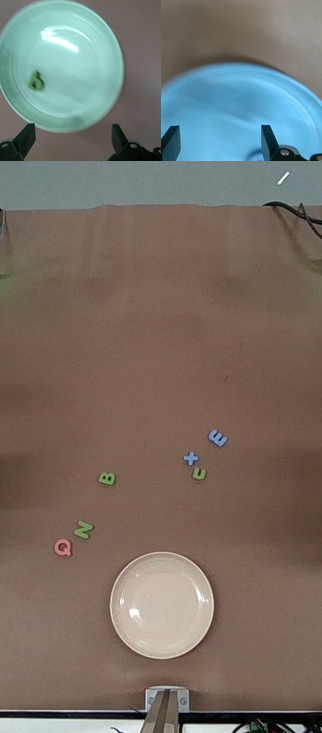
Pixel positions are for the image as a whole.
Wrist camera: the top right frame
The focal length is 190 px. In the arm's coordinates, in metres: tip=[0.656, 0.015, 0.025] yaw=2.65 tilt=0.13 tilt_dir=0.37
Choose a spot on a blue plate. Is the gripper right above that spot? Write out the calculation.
Blue plate: pixel (236, 92)
Going straight down, the gripper lands at: (223, 119)
Error right in the picture ≈ 0.014 m
Error up in the picture ≈ 0.029 m
Picture right, in the arm's axes = (cos(yaw), sin(yaw)) = (cos(2.65), sin(2.65)) = (-0.882, 0.472)
Picture up, in the arm's axes = (-sin(yaw), cos(yaw)) = (-0.472, -0.882)
Move = error right × picture right + error up × picture up = 0.014 × (-0.882, 0.472) + 0.029 × (-0.472, -0.882) = (-0.026, -0.019) m
Target = tip + move = (0.656, 0.015) + (-0.026, -0.019) = (0.630, -0.004) m
Length of the move = √((-0.026)² + (-0.019)²) = 0.032 m
Lined up (within 0.02 m)? 0.032 ≥ 0.02, so no
